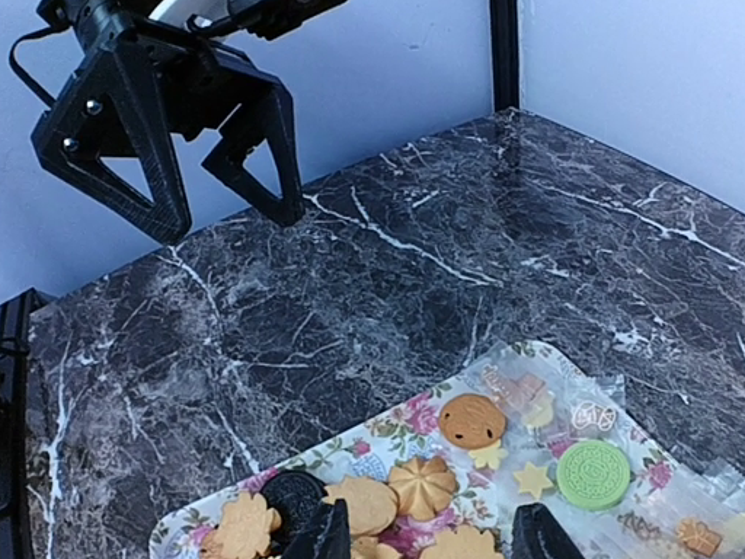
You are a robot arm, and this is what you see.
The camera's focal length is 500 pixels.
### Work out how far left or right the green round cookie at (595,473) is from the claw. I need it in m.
0.095 meters right

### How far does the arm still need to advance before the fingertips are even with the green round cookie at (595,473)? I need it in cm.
12.6 centimeters

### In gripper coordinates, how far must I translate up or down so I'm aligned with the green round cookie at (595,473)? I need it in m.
0.131 meters down

